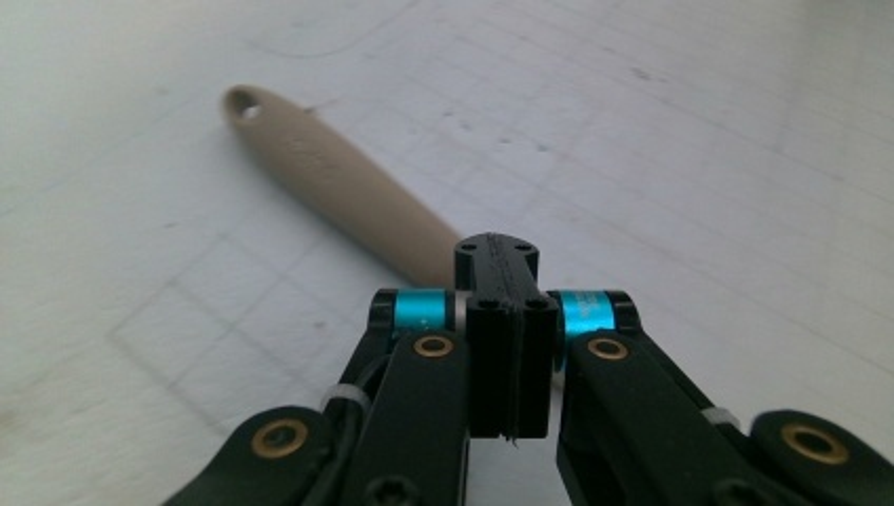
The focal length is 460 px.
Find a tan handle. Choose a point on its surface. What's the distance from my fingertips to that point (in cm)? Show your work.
Where the fingertips would meet: pixel (486, 283), depth ~ 11.4 cm
Tan handle: pixel (323, 169), depth ~ 14.0 cm
Forward = object depth - fingertip depth = 14.0 - 11.4 = 2.6 cm
Right of the fingertips ~ -4.7 cm
Down from the fingertips ~ -3.3 cm
Straight-line distance = sqrt(forward**2 + right**2 + down**2) = sqrt(2.6**2 + (-4.7)**2 + (-3.3)**2) = 6.3 cm
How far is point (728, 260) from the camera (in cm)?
15.4
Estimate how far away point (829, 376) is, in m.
0.134
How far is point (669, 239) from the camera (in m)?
0.157
